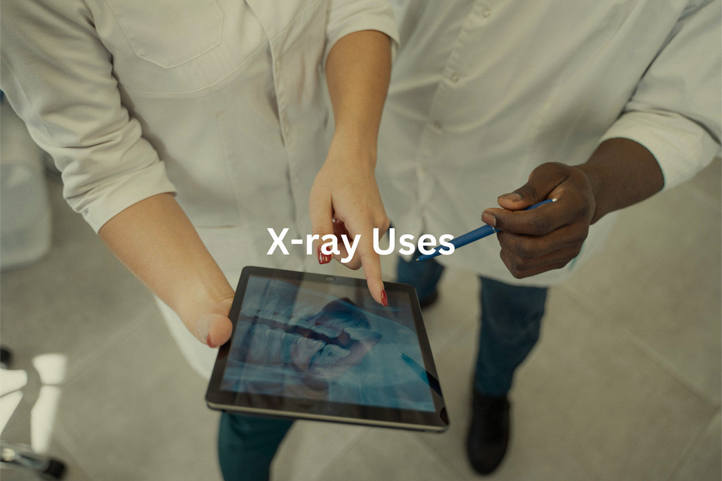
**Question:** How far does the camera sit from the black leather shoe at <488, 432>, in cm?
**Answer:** 111.9 cm

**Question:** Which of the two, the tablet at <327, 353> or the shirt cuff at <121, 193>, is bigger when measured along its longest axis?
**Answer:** the tablet

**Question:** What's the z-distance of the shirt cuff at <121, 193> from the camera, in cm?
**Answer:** 62.1 cm

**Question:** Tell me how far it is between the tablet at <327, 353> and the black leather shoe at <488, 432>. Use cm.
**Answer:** 65.0 cm

